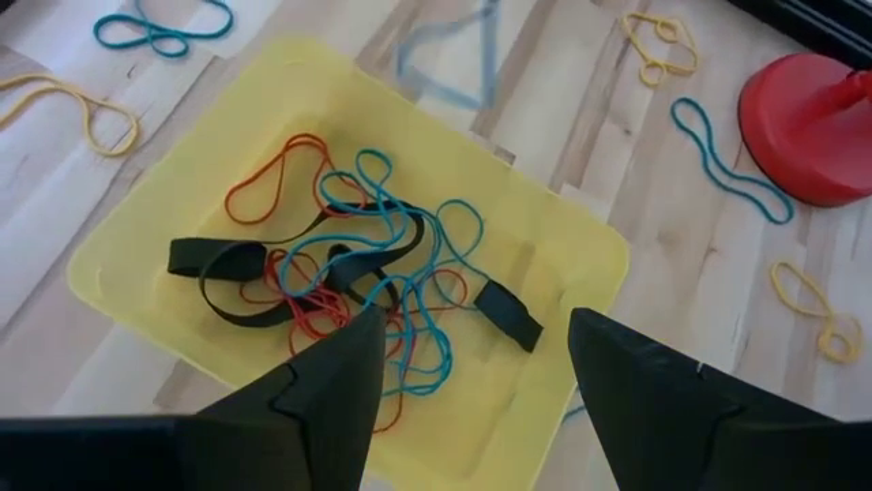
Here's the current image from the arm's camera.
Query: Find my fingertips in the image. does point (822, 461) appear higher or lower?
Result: lower
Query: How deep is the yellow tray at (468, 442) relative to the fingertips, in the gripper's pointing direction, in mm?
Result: 126
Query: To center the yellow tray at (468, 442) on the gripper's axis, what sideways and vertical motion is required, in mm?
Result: 8 to the right, 157 down
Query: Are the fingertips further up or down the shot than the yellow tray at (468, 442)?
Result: up
